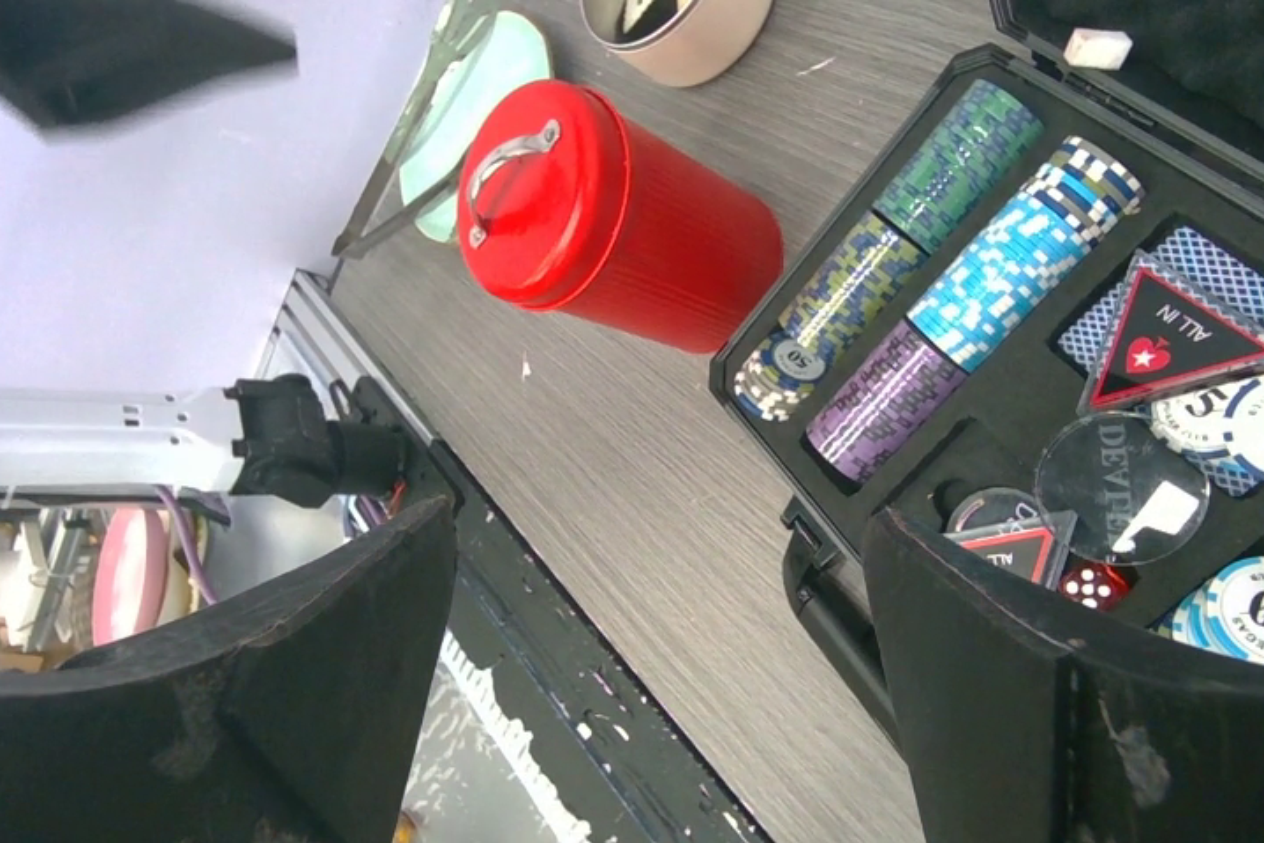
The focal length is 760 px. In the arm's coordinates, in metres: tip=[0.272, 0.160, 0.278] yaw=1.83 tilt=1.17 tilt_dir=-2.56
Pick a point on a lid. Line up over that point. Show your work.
Lid: at (543, 183)
Spot straight below the gripper: (1006, 555)
Error right in the image ≈ -0.147 m
Error up in the image ≈ 0.169 m
Image right, in the arm's axes = (cos(yaw), sin(yaw)) = (cos(1.83), sin(1.83)) = (-0.256, 0.967)
Image up, in the arm's axes = (-sin(yaw), cos(yaw)) = (-0.967, -0.256)
Move = error right * image right + error up * image up = -0.147 * (-0.256, 0.967) + 0.169 * (-0.967, -0.256) = (-0.126, -0.185) m
Target = tip + move = (0.272, 0.160) + (-0.126, -0.185) = (0.146, -0.025) m
Distance to move = sqrt((-0.126)^2 + (-0.185)^2) = 0.224 m
Already lined up (within 0.02 m)? 0.224 >= 0.02, so no
